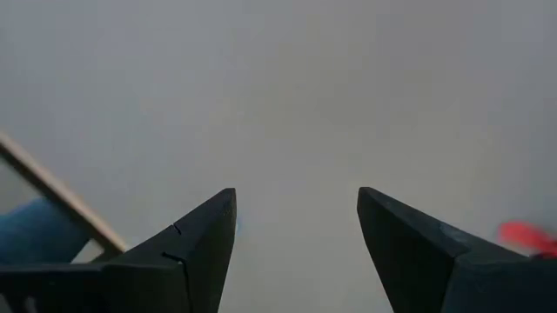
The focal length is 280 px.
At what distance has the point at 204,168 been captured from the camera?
22.1cm

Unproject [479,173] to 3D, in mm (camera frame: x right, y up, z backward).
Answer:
(122, -10, -170)

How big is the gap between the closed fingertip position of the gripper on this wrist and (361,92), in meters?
0.096

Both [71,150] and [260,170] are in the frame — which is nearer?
[260,170]

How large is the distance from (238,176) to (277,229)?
5.1 centimetres

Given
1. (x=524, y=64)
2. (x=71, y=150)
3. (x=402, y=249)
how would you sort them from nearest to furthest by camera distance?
(x=402, y=249) < (x=524, y=64) < (x=71, y=150)

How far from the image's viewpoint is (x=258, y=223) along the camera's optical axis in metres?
0.222

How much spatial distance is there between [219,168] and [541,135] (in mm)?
200

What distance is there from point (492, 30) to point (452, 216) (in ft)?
0.360

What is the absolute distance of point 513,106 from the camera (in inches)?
6.13

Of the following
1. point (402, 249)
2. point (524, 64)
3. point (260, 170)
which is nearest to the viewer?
point (402, 249)

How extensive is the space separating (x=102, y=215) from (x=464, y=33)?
0.314 meters

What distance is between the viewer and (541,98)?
0.151 m

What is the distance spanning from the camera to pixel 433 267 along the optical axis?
65mm

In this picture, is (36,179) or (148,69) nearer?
(148,69)

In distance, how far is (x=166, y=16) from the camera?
0.638 feet

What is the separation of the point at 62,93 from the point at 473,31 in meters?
0.301

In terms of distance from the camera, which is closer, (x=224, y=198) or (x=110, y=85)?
(x=224, y=198)

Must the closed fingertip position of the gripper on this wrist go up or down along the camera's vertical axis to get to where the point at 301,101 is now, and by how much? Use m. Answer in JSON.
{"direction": "up", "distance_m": 0.054}

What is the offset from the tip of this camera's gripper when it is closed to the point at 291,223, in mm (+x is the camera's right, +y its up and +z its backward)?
(0, -32, -105)

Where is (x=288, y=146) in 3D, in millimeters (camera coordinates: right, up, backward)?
(8, 7, -197)

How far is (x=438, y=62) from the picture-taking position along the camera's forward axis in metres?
0.159

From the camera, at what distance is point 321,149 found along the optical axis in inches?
7.54

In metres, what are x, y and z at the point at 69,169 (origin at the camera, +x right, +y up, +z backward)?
(-0.193, -0.012, -0.262)

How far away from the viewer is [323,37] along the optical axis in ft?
0.563

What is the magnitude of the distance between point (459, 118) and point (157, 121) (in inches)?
8.12

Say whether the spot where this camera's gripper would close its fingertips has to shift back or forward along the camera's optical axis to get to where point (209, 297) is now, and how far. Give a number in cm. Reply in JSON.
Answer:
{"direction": "back", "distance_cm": 3.3}
